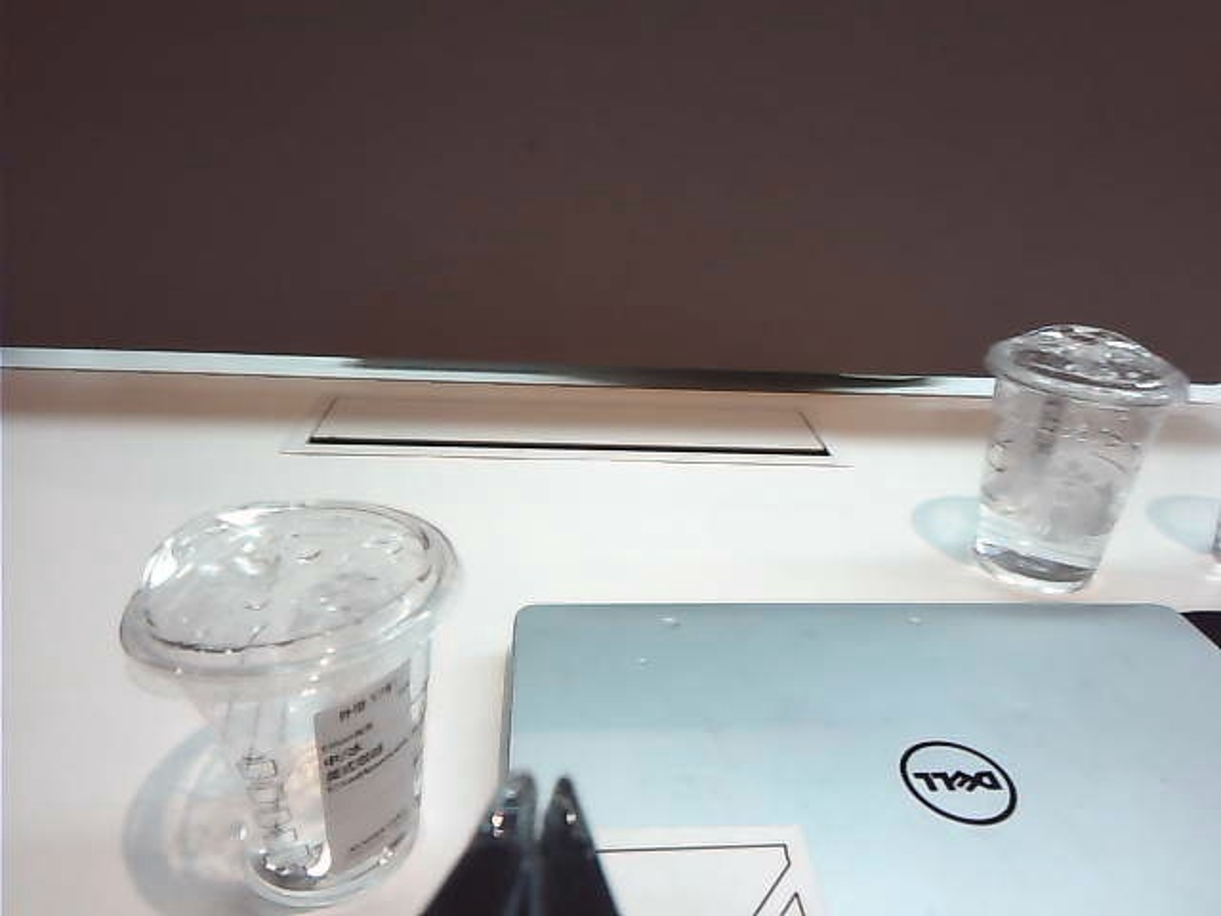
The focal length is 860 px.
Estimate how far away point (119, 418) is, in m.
0.621
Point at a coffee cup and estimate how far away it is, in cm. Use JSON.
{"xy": [290, 697], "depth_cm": 22.6}
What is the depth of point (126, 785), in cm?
31.7
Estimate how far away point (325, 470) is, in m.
0.564
